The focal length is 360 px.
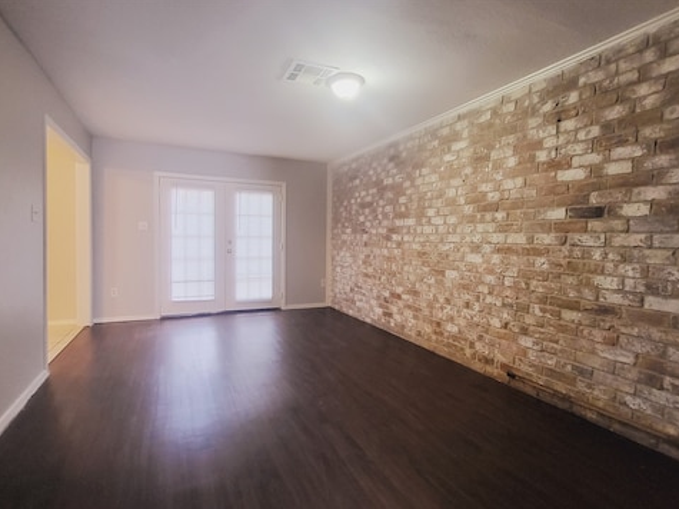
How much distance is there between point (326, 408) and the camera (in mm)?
2384

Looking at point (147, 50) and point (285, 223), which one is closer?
point (147, 50)

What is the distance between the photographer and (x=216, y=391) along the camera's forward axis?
264cm

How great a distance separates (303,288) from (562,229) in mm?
4111

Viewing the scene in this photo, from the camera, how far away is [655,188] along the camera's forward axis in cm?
196

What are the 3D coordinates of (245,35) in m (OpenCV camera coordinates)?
(-0.57, -1.33, 2.18)

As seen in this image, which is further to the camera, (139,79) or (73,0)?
(139,79)

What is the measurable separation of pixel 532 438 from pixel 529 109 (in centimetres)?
225

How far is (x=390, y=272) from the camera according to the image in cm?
437

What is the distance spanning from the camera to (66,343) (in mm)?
3726

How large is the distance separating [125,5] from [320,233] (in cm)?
426

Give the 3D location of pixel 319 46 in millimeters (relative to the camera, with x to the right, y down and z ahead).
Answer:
(-128, -1335, 2300)

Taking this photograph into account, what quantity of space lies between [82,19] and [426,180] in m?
2.97

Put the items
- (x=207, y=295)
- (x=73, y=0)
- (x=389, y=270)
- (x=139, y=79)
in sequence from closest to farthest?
(x=73, y=0) < (x=139, y=79) < (x=389, y=270) < (x=207, y=295)

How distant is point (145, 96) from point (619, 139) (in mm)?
3602

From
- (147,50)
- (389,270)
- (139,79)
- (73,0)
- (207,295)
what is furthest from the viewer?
(207,295)

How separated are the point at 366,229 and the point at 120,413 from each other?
3.44 m

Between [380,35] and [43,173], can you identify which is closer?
[380,35]

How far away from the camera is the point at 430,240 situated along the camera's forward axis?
368 cm

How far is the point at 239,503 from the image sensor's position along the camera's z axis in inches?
59.9

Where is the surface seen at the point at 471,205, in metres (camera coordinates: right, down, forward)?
(1.17, -0.44, 3.18)

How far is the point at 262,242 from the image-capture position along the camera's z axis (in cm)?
559

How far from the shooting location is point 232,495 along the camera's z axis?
5.16ft
